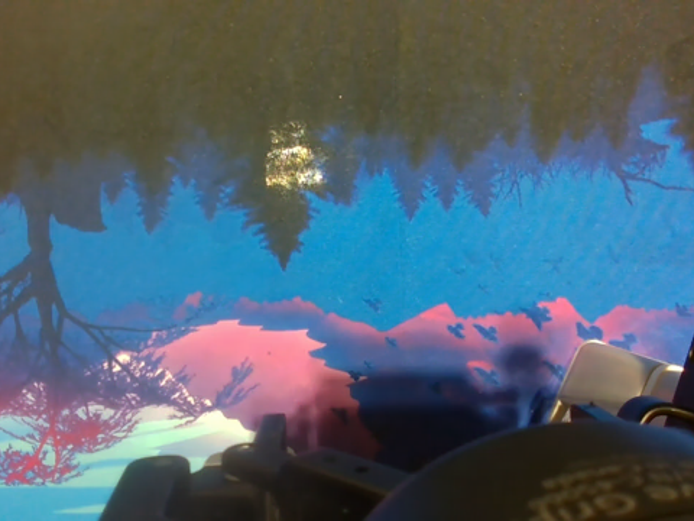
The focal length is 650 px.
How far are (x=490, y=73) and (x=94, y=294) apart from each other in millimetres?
293

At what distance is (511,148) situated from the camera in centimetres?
42.8

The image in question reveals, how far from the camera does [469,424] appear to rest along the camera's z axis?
1.417ft

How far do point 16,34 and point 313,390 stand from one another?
11.74 inches

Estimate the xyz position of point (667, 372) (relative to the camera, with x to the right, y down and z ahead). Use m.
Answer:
(0.155, 0.054, 0.327)

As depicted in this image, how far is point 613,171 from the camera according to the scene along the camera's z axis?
432 millimetres

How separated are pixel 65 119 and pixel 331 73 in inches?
6.85

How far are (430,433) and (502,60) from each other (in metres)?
0.245

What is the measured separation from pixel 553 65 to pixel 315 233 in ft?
0.610

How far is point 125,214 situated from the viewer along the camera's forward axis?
417 mm

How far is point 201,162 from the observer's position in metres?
0.419

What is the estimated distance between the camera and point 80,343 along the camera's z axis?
41.7cm

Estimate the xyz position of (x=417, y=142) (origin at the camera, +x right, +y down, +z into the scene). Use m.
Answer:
(0.045, -0.076, 0.426)

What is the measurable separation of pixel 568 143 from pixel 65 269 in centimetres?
33.5

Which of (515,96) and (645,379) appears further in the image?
(515,96)

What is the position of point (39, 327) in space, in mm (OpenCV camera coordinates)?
(-199, 44, 416)

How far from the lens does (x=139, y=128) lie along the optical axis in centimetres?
41.7

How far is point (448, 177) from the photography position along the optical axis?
1.401 ft

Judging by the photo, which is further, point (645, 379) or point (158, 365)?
point (158, 365)

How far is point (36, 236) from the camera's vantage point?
41.5cm

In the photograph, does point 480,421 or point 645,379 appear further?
point 480,421
